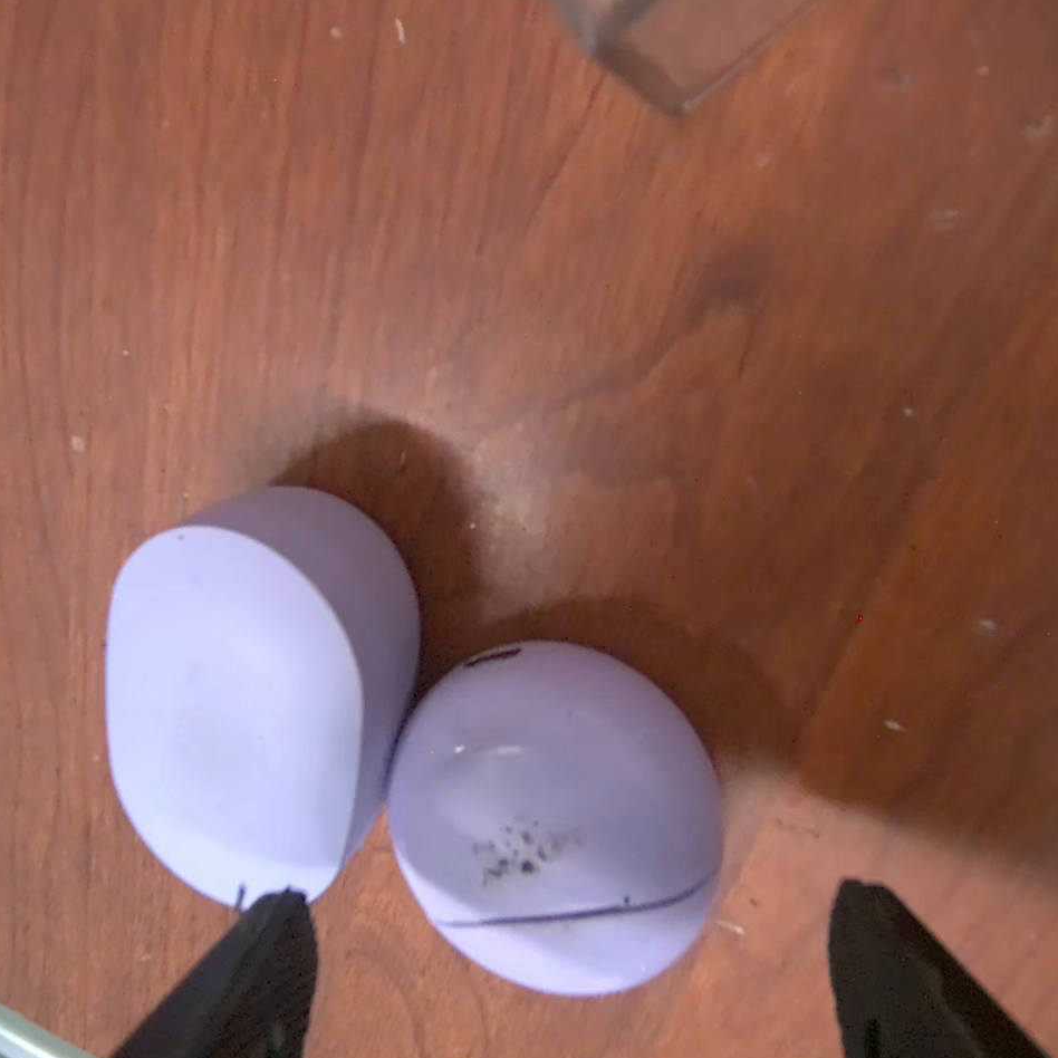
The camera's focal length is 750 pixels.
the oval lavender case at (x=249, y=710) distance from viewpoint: 9.8 cm
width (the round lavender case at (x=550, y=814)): 4.6 cm
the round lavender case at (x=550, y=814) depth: 9.5 cm
